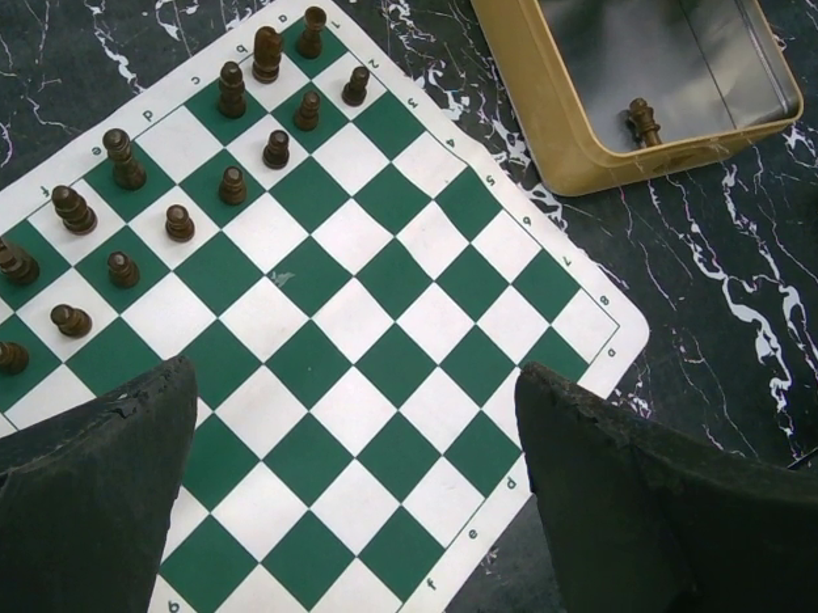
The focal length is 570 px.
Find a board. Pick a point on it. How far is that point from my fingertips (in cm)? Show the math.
Where the fingertips would meet: at (354, 371), depth ≈ 14.9 cm
Board: at (395, 312), depth ≈ 34.3 cm
Forward = object depth − fingertip depth = 34.3 − 14.9 = 19.4 cm
Right of the fingertips ≈ 2.2 cm
Down from the fingertips ≈ -1.3 cm
Distance = √(forward² + right² + down²) = √(19.4² + 2.2² + (-1.3)²) = 19.6 cm
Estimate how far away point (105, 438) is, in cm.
9.6
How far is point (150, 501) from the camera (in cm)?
11.6
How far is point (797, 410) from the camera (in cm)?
39.8
